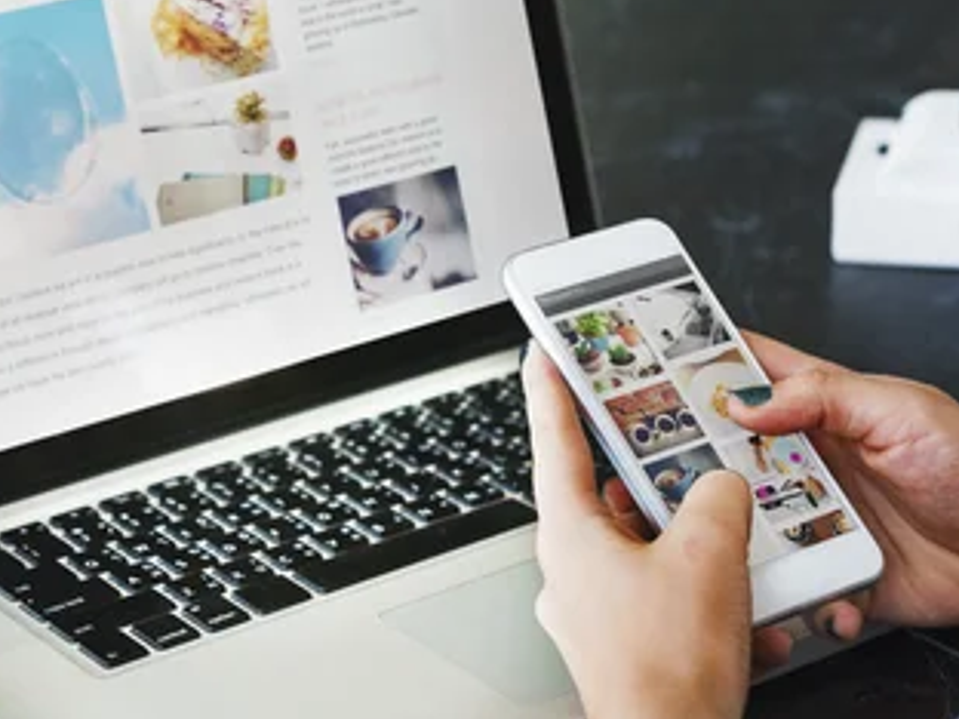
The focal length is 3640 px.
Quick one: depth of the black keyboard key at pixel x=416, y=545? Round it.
45 inches

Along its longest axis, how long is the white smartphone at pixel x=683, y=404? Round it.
5 inches

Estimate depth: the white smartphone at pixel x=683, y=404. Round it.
43 inches

